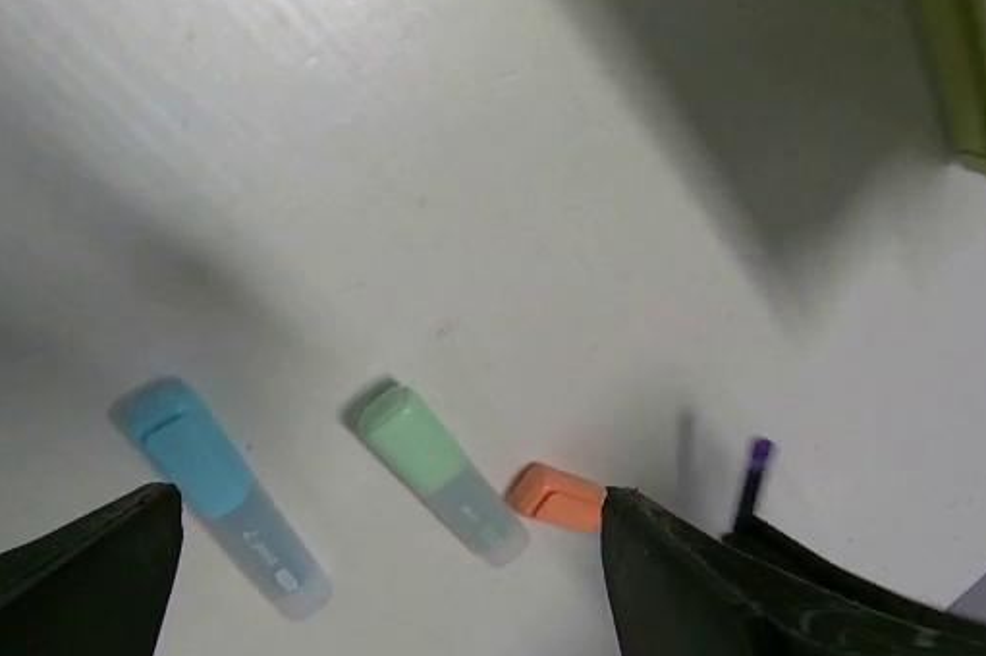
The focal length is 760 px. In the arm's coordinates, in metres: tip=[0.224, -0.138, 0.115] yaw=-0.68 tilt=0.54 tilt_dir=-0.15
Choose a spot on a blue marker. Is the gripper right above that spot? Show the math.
Blue marker: at (164, 417)
Spot straight below the gripper: (238, 289)
Error right in the image ≈ -0.030 m
Error up in the image ≈ -0.032 m
Image right, in the arm's axes = (cos(yaw), sin(yaw)) = (cos(-0.68), sin(-0.68)) = (0.778, -0.629)
Image up, in the arm's axes = (-sin(yaw), cos(yaw)) = (0.629, 0.778)
Move = error right × image right + error up × image up = -0.030 × (0.778, -0.629) + (-0.032) × (0.629, 0.778) = (-0.043, -0.006) m
Goal = tip + move = (0.224, -0.138) + (-0.043, -0.006) = (0.181, -0.144) m
Distance to move = √((-0.043)² + (-0.006)²) = 0.043 m
Lined up (within 0.02 m)? 0.043 ≥ 0.02, so no
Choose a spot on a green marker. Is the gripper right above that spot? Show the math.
Green marker: at (400, 429)
Spot straight below the gripper: (238, 289)
Error right in the image ≈ 0.044 m
Error up in the image ≈ -0.054 m
Image right, in the arm's axes = (cos(yaw), sin(yaw)) = (cos(-0.68), sin(-0.68)) = (0.778, -0.629)
Image up, in the arm's axes = (-sin(yaw), cos(yaw)) = (0.629, 0.778)
Move = error right × image right + error up × image up = 0.044 × (0.778, -0.629) + (-0.054) × (0.629, 0.778) = (0.000, -0.070) m
Goal = tip + move = (0.224, -0.138) + (0.000, -0.070) = (0.224, -0.208) m
Distance to move = √(0.000² + (-0.070)²) = 0.070 m
Lined up (within 0.02 m)? 0.070 ≥ 0.02, so no
